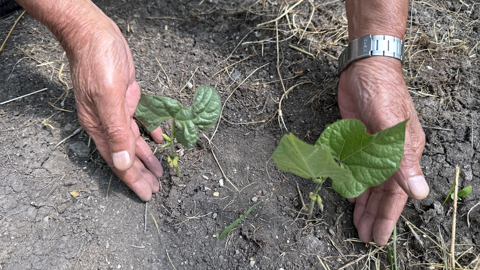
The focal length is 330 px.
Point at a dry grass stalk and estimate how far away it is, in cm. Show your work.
Location: (454, 219)
Opposite edges: (452, 268), (457, 165)
Size in the image = √((457 − 452)² + (268 − 165)²) = 103 px
Physical size ≈ 9.4 cm
Depth = focal length × physical size / size in the image = 330 × 9.4 / 103 = 30.1 cm
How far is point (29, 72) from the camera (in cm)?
41.9
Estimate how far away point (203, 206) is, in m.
0.342
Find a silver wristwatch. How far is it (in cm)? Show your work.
Location: (371, 49)
Opposite edges: (338, 57), (402, 42)
Size in the image = √((402 − 338)² + (57 − 42)²) = 66 px
Physical size ≈ 7.0 cm
Depth = focal length × physical size / size in the image = 330 × 7.0 / 66 = 35.0 cm
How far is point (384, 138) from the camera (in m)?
0.239
